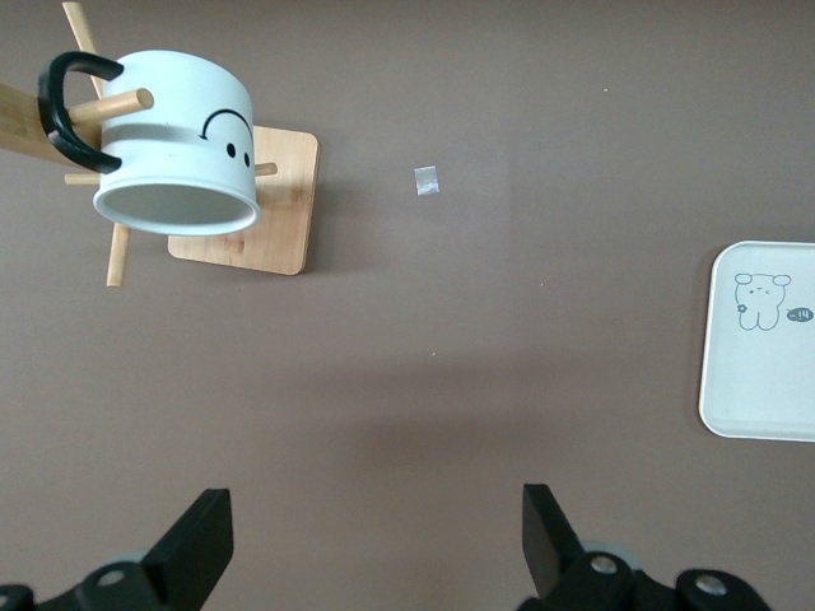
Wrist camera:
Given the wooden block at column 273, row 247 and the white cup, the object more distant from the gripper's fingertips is the wooden block.
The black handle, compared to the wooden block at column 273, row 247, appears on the left side in the image.
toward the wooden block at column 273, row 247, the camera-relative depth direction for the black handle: farther
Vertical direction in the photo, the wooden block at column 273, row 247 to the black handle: up.
